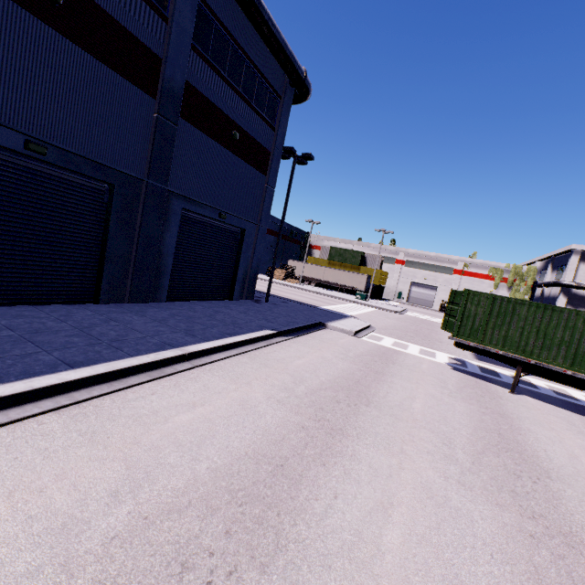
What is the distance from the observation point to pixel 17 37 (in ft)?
24.9

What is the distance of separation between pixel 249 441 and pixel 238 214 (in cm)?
1383

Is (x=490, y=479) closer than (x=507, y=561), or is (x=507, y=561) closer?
(x=507, y=561)

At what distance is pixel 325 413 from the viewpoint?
6.65m

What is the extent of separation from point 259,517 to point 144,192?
11.5m

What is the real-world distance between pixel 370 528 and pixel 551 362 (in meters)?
10.8

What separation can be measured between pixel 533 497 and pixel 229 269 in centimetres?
1577

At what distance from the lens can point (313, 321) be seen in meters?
16.4

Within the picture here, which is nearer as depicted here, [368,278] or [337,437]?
[337,437]

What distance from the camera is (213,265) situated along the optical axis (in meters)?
16.4

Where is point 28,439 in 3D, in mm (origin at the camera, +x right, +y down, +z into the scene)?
(-3708, 2063, 4113)

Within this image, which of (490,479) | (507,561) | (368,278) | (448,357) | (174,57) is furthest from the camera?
(368,278)

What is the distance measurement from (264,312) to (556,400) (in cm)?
1326

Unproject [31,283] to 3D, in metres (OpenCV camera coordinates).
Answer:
(-8.29, -0.28, 9.29)

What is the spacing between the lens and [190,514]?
11.5ft

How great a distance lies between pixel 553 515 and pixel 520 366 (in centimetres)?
776

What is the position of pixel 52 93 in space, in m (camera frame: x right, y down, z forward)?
(-6.92, -5.73, 8.44)

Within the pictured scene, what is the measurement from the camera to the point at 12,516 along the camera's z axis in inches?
120

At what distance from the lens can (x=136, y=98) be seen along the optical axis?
10492 mm

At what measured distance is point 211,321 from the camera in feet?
38.5

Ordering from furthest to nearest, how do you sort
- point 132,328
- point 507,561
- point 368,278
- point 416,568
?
point 368,278 → point 132,328 → point 507,561 → point 416,568

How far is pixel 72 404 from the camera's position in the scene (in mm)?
5047

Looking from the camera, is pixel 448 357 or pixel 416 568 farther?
pixel 448 357
